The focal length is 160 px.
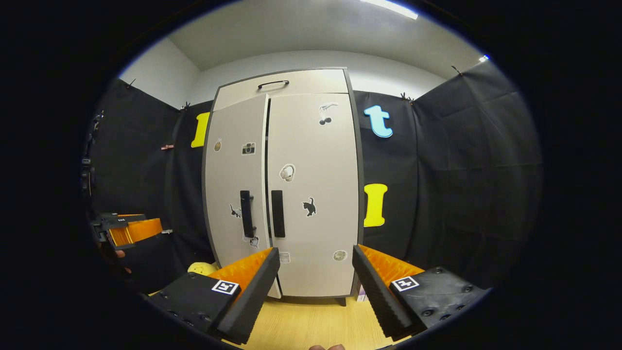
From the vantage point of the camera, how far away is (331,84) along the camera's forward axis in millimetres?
434

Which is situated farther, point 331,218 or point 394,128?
point 394,128

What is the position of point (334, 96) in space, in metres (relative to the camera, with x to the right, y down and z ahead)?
(0.072, -0.299, 0.428)

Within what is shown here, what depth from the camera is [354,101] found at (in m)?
0.43

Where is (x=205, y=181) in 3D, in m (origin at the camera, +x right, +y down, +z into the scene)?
(-0.344, 0.010, 0.420)

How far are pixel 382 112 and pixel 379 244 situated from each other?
1.08m

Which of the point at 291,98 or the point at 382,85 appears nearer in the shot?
the point at 291,98

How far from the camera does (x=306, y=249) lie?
404mm

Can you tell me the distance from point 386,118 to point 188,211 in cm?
153.6

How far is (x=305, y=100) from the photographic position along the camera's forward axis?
1.387 ft

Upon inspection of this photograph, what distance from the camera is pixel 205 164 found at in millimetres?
420

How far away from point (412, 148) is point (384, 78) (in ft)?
2.57

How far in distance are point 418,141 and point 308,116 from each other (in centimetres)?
96.9

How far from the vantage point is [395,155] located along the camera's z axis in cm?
95.7

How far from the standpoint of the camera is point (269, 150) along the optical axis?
1.344 feet

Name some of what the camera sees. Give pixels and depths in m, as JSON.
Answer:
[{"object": "shoe cabinet", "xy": [287, 185], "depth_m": 0.408}]

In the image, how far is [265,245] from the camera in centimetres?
37.1

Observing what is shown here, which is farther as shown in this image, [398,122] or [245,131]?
[398,122]
